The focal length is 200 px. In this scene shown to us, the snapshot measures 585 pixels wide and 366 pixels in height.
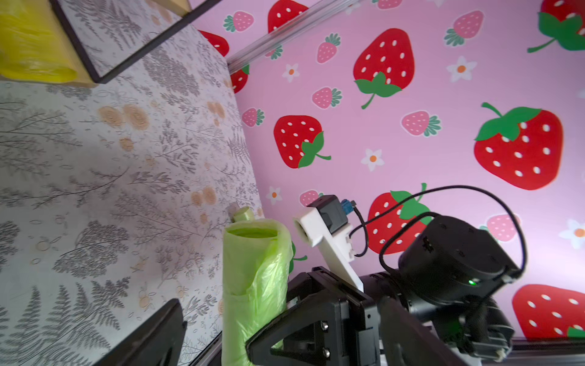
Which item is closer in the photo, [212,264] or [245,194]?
[212,264]

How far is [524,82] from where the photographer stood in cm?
49.6

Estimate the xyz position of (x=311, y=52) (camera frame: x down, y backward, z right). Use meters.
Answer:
(-0.422, -0.672, 0.085)

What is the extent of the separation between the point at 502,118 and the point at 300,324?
68.9 cm

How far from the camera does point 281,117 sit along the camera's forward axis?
0.704 meters

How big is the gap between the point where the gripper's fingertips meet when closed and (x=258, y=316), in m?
0.061

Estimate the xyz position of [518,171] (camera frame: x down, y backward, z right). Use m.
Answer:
(-0.044, -0.499, 0.571)

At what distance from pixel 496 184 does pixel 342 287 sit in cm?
57.7

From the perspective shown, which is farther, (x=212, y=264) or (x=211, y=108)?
(x=211, y=108)

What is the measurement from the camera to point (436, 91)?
0.555 meters

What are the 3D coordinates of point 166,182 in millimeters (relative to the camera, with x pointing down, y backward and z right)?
(-11, -342, -199)

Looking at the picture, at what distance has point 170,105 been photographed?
399mm

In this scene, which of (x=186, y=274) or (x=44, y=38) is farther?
(x=186, y=274)

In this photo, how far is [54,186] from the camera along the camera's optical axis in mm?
214

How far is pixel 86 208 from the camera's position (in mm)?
234

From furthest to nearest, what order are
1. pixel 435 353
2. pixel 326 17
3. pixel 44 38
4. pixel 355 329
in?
pixel 326 17 → pixel 44 38 → pixel 355 329 → pixel 435 353

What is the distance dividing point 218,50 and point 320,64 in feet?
1.137

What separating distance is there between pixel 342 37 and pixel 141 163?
65.9 cm

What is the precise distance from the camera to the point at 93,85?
27.5 centimetres

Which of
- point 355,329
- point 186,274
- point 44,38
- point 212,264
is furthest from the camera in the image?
point 212,264

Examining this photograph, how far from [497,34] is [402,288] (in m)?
0.687

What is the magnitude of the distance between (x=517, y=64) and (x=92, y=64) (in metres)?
0.872

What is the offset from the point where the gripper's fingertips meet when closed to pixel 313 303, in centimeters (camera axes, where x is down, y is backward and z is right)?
(3.5, -7.0, 2.3)

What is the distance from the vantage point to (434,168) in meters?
0.555

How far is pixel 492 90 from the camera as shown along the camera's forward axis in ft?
1.693

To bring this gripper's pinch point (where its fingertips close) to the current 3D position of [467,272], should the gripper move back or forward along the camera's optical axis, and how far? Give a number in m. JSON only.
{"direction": "forward", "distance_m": 0.076}

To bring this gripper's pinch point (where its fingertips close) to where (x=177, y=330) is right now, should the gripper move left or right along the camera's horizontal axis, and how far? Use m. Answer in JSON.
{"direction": "left", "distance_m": 0.042}
